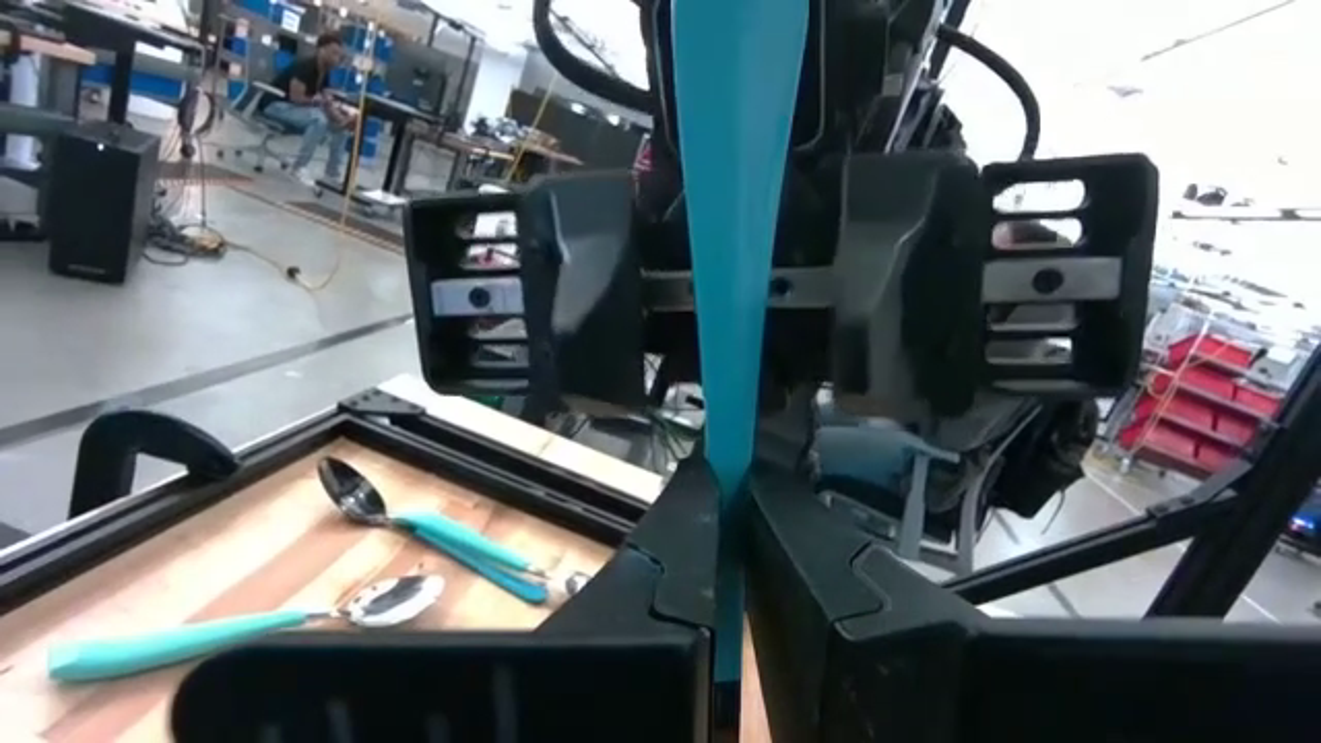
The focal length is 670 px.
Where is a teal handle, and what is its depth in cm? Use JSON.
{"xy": [434, 527], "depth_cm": 50.5}
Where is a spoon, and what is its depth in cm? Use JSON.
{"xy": [393, 599], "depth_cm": 42.5}
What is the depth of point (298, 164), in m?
4.938
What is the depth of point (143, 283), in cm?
292.2
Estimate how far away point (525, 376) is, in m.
0.192
